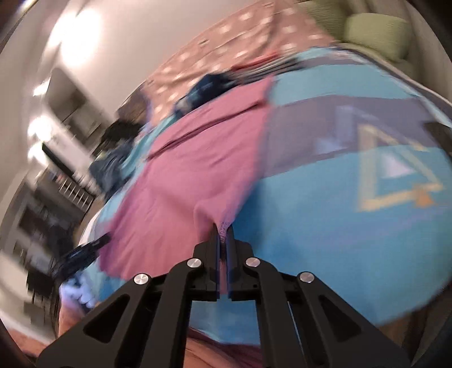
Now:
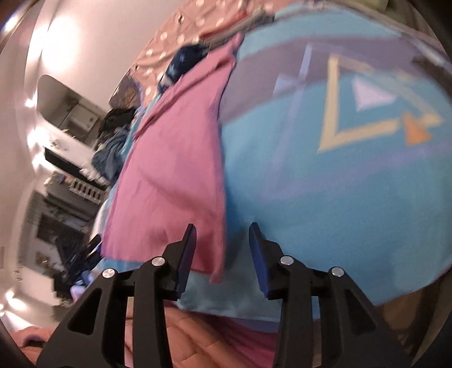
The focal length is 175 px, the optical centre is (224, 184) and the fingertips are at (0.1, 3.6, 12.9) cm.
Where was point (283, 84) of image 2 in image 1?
[326, 144]
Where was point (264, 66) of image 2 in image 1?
[305, 119]
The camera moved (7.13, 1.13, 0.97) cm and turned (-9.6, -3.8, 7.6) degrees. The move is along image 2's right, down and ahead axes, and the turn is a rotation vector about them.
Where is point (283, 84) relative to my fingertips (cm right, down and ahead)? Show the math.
Match in image 1: (326, 144)
Lens distortion: too large to triangulate
Depth by eye ≈ 17.2 cm
Right of the camera ≈ 6.9 cm
Down from the camera ≈ -11.7 cm
Offset = (right, down, depth) − fingertips = (6.9, -11.7, 17.2) − (0.1, 3.6, 12.9) = (6.8, -15.3, 4.3) cm
Between the fingers? no
